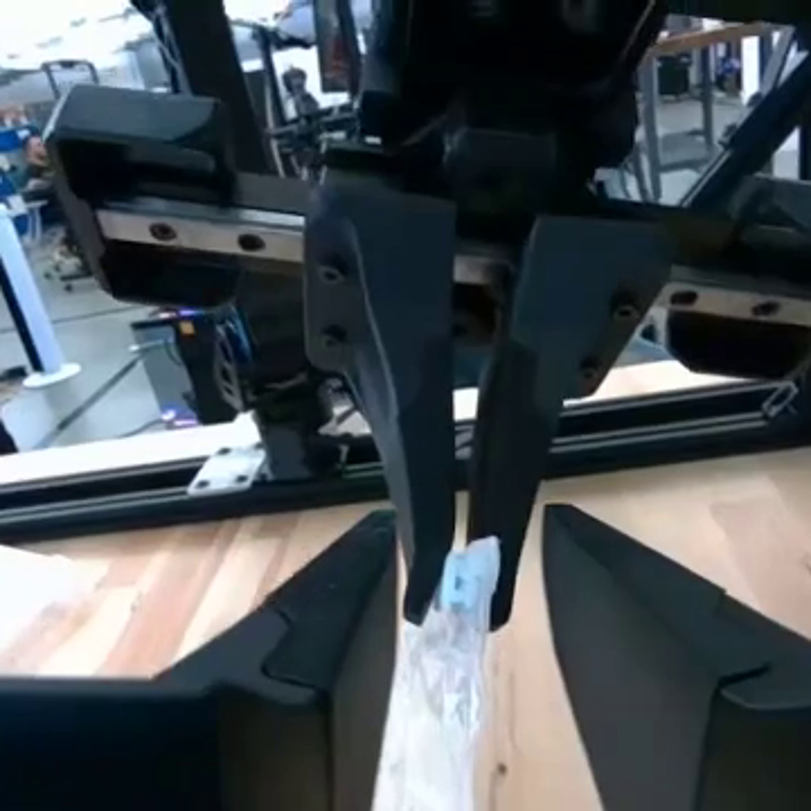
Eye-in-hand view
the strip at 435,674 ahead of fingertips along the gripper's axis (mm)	7
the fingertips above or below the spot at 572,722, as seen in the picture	above
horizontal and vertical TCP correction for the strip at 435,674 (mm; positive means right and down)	[-5, 31]
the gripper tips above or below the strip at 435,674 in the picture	above
